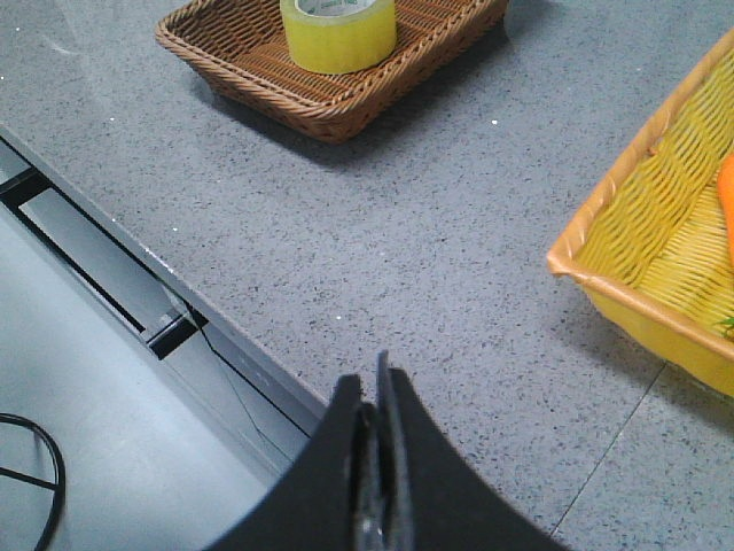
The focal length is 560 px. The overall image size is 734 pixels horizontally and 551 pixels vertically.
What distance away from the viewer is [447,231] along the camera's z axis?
0.425m

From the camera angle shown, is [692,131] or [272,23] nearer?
[692,131]

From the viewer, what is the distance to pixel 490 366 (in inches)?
13.79

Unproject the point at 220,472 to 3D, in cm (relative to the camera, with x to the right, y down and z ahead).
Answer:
(-31.0, 45.7, 123.6)

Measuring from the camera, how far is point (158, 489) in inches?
48.23

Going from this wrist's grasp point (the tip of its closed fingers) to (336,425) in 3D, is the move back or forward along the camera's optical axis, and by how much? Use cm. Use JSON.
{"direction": "back", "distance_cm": 2.6}

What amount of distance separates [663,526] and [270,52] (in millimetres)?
530

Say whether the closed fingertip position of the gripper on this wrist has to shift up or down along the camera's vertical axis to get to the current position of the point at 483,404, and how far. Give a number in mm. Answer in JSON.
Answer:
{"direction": "down", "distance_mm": 52}

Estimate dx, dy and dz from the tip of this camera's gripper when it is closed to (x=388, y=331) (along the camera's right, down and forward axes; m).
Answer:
(0.013, 0.014, 0.257)

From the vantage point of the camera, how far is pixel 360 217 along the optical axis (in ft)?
1.453

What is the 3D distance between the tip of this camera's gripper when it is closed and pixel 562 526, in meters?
0.224

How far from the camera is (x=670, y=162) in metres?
0.391

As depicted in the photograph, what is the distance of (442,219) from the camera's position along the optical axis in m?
0.434

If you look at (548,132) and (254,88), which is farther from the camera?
(548,132)

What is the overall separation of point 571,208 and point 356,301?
0.590 feet

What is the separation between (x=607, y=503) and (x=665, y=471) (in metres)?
0.038

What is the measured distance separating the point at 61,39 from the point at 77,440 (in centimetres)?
97.9

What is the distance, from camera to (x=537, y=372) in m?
0.345

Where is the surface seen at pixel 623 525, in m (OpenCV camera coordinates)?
(0.131, 0.133, 0.288)

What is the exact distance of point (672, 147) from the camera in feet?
1.301

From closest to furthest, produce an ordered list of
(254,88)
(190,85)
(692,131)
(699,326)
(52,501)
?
(699,326)
(692,131)
(254,88)
(190,85)
(52,501)

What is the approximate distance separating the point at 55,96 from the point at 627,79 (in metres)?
0.568

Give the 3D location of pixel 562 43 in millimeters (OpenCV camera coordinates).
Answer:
(201, -221, 574)

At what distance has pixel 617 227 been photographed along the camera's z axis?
33.8 cm

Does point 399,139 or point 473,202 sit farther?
point 399,139

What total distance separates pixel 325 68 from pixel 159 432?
1052 millimetres

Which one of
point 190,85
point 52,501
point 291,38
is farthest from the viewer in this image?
point 52,501
